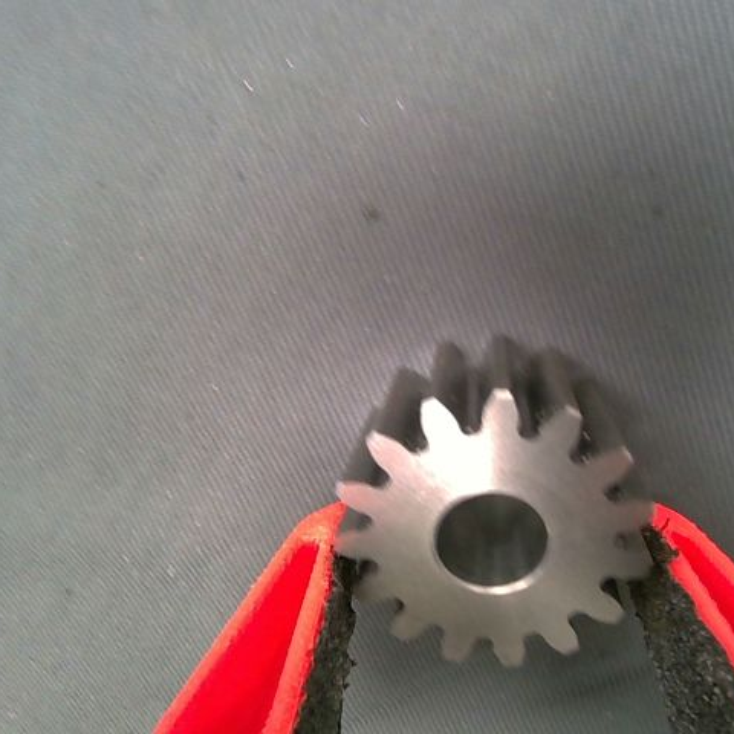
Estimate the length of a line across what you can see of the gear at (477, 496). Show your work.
Real span ≈ 4.0 cm
Opposite edges: (369, 434), (623, 579)
Span in pixels = √((623 − 369)² + (579 − 434)²) = 292 px
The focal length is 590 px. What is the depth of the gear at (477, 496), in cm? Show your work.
Distance = focal length × real span / span in pixels = 590 × 4.0 / 292 = 8.1 cm
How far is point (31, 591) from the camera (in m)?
0.11
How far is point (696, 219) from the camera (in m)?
0.08
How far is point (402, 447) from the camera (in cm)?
7.7
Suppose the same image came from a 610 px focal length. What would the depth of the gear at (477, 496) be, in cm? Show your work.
Distance = focal length × real span / span in pixels = 610 × 4.0 / 292 = 8.4 cm
